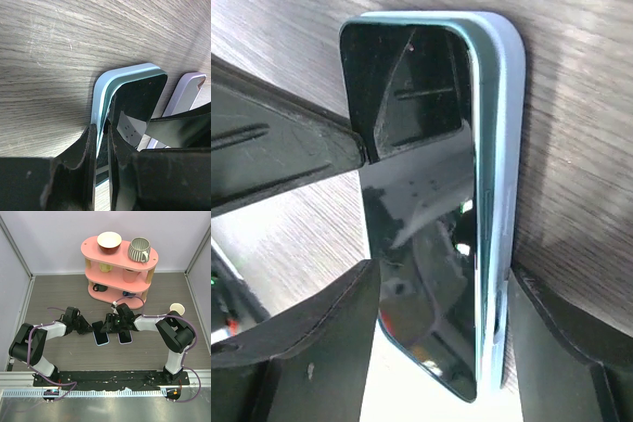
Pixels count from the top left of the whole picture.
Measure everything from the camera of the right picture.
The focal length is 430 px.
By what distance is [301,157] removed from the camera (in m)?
0.163

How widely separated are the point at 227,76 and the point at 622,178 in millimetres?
134

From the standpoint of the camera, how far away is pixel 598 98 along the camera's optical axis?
10.9 cm

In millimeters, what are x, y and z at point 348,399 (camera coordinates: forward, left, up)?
(105, 18, -47)

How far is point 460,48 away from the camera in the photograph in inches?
4.53

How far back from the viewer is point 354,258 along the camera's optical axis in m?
0.234

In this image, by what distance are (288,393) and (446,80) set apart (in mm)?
92

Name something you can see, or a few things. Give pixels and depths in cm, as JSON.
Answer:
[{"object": "phone case", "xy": [500, 126], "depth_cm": 11.9}]

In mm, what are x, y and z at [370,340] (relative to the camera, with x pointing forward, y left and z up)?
(133, 16, -40)

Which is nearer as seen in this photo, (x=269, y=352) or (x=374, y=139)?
(x=269, y=352)

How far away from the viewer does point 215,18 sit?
0.273 meters

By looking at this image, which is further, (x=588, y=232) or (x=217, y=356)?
(x=588, y=232)

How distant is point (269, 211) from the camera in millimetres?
305

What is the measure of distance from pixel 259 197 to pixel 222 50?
0.164 meters

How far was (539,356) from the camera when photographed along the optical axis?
93 mm

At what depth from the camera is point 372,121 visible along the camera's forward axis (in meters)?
0.159

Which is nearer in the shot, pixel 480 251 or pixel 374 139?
pixel 480 251

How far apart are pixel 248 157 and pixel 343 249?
9.2 centimetres
